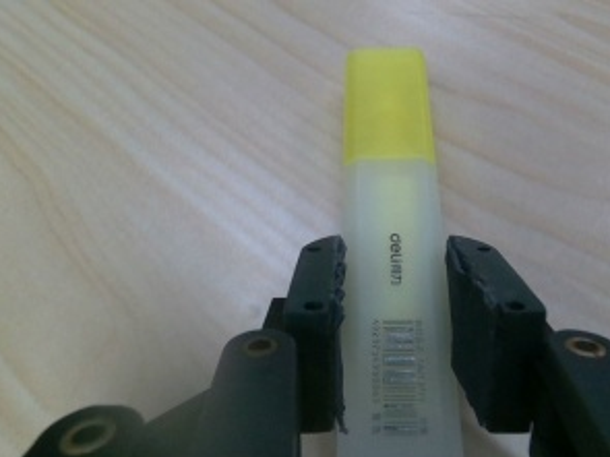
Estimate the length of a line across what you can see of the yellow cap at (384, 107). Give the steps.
Real size ≈ 2.4 cm
Edges: (346, 107), (429, 107)
Size in pixels = 429 − 346 = 83 px
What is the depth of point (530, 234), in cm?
11.8
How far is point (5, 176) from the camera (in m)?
0.137
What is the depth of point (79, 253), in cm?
12.4
